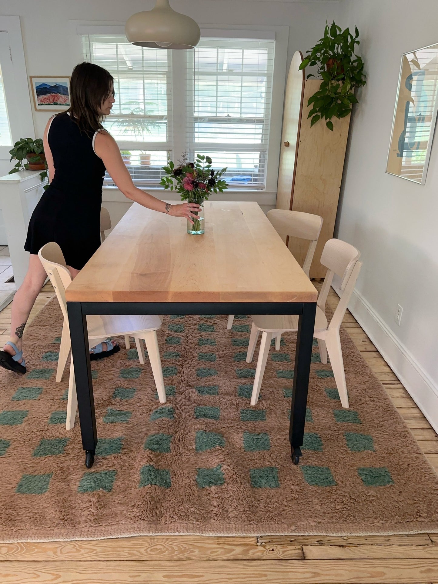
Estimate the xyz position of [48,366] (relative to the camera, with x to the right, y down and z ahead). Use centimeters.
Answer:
(-99, 43, 263)

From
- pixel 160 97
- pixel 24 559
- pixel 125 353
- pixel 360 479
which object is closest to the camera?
pixel 24 559

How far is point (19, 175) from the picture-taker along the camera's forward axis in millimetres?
3725

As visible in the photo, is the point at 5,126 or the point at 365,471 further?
the point at 5,126

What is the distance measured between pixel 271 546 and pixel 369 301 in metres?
2.05

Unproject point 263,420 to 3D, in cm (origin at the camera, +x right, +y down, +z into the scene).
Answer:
(22, 62, 219)

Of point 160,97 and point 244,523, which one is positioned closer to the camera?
point 244,523

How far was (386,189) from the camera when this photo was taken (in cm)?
296

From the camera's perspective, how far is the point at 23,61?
4.09m

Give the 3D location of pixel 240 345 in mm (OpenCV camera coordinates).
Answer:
(140, 342, 2902)

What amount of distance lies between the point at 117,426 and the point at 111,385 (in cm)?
36

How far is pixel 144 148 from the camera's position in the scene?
4.37 m

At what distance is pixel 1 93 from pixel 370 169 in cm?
339

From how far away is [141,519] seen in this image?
1.64m

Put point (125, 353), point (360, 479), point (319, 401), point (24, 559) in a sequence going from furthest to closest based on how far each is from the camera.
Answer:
1. point (125, 353)
2. point (319, 401)
3. point (360, 479)
4. point (24, 559)

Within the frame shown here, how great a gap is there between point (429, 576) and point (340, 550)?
29 centimetres

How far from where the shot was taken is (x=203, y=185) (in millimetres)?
2260

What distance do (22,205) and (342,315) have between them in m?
2.65

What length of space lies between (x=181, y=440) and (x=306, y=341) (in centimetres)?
76

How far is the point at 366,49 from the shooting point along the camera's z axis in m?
3.37

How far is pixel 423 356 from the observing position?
241cm

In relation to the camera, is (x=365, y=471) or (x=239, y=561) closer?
(x=239, y=561)

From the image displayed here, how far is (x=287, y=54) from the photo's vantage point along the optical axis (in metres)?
4.08
